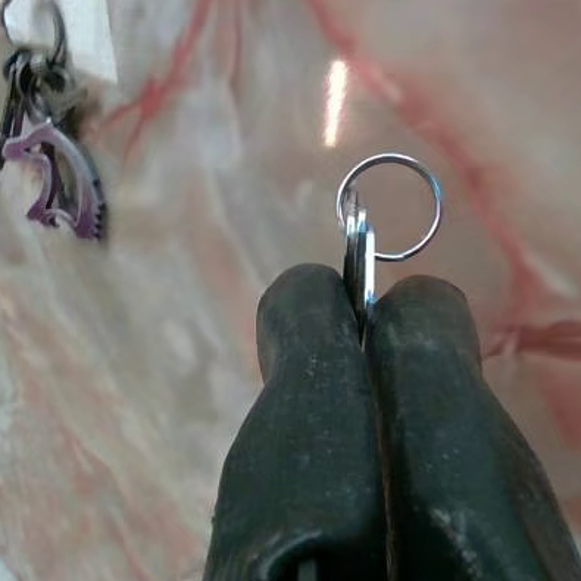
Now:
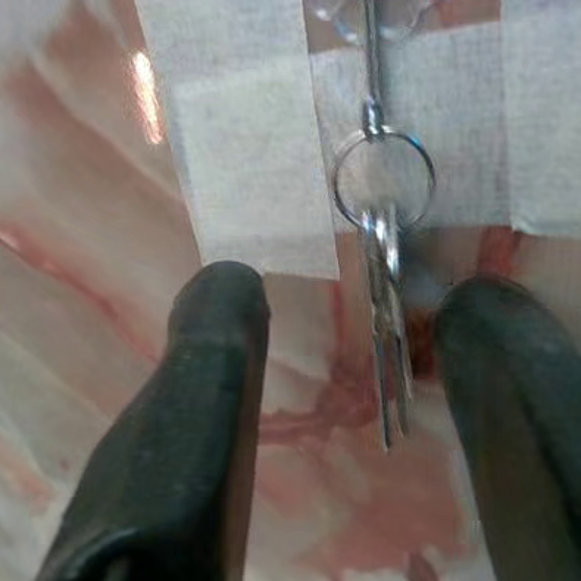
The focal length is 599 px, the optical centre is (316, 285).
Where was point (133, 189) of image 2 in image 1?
[580, 46]
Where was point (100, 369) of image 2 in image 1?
[426, 247]
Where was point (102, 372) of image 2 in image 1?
[425, 250]
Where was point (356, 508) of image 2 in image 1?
out of view
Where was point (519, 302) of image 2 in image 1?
on the gripper
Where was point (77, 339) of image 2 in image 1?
[415, 209]
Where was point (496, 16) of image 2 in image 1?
out of view
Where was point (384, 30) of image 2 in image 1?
out of view
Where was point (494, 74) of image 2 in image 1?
out of view
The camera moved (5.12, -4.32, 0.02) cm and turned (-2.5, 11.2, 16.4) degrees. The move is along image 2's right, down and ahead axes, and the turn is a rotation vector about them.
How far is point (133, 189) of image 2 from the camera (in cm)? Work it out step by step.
Match in image 1: (580, 46)
Lens distortion: small
Corrected for the turn = (580, 46) rotated by (2.5, -11.2, -16.4) degrees = (378, -18)
Disparity in x = 378 - 133 = 245 px
Pixels from centre = 378 - 316 = 62 px
Depth = (focal length * move right - pixels from centre * move ahead) / disparity = (599 * 5.12 - 62 * 0.02) / 245 = (3066.88 - 1.24) / 245 = 3065.64 / 245 = 12.5 cm
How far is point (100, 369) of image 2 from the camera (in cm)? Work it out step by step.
Match in image 1: (426, 247)
Lens distortion: small
Corrected for the turn = (426, 247) rotated by (2.5, -11.2, -16.4) degrees = (291, 209)
Disparity in x = 291 - 100 = 191 px
Pixels from centre = 291 - 316 = -25 px
Depth = (focal length * move right - pixels from centre * move ahead) / disparity = (599 * 5.12 - (-25) * 0.02) / 191 = (3066.88 - (-0.5)) / 191 = 3067.38 / 191 = 16.1 cm
